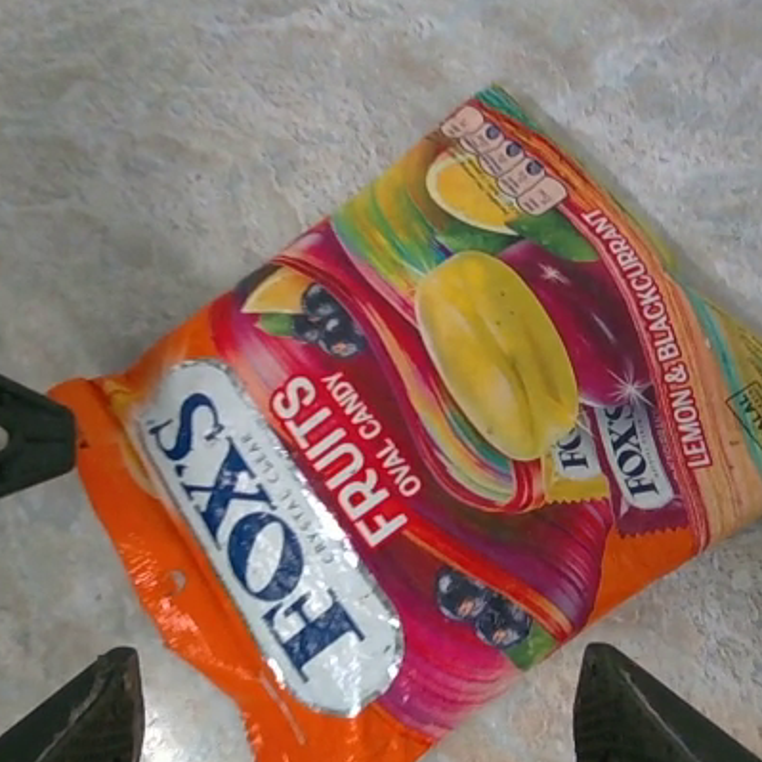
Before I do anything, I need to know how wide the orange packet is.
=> 15.6 centimetres
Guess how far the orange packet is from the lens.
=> 17.7 centimetres
